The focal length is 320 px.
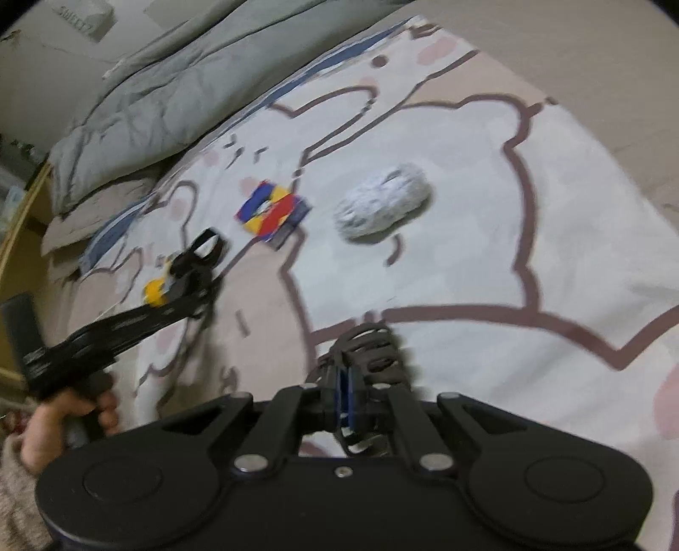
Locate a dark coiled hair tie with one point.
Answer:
[368,346]

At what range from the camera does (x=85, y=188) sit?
0.551m

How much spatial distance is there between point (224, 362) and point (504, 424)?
0.275 metres

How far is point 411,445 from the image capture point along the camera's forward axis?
0.063 meters

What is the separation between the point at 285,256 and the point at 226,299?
8.4 cm

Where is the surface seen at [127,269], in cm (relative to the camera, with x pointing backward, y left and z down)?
(-51.7, 43.1, -5.0)

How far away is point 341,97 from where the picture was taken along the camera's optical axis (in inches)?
14.41

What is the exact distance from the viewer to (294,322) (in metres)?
0.265

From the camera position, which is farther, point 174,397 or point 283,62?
point 283,62

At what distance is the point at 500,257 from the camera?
0.197 meters

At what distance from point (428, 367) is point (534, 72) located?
31.0 centimetres

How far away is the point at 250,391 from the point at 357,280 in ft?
0.443

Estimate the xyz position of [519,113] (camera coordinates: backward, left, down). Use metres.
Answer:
(-0.216, -0.154, -0.161)

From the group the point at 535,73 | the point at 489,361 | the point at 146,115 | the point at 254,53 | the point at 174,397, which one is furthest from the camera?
the point at 146,115

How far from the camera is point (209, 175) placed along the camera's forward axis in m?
0.433

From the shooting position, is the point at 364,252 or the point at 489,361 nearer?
the point at 489,361

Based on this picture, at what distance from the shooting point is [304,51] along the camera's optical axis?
47.5 centimetres

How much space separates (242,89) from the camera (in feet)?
1.702
